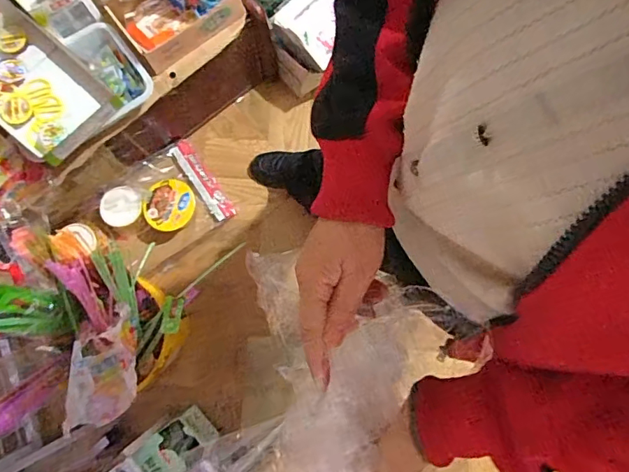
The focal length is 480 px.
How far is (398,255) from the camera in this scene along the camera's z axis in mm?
438

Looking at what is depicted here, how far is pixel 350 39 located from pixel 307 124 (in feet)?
3.266

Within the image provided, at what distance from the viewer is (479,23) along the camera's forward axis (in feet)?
0.706

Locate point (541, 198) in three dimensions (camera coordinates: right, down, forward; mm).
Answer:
(102, -17, 216)

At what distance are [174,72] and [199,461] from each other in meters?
0.834

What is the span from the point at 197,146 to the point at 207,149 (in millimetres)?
27

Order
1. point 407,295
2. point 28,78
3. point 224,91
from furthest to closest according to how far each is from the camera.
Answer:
point 224,91 → point 28,78 → point 407,295

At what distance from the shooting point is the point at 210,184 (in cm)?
129.5

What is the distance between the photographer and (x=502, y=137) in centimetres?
22.9

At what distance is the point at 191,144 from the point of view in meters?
1.296

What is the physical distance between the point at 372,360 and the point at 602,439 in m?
0.187

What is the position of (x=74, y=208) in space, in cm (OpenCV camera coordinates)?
(-60.4, -7.3, 121.5)

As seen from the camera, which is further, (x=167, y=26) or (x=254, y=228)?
(x=254, y=228)

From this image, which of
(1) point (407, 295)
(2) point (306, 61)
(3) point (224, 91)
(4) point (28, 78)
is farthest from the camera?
(3) point (224, 91)

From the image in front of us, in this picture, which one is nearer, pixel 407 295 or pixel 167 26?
pixel 407 295

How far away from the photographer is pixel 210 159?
1.307 meters

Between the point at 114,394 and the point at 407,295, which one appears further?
the point at 114,394

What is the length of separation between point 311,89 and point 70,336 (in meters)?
0.826

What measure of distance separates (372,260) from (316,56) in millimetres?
980

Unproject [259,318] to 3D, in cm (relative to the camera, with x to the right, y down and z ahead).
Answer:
(-14.2, 20.8, 128.4)

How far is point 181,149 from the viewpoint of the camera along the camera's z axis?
1.289 meters

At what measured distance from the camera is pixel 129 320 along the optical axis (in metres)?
0.969

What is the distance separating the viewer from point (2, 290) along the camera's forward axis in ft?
2.703
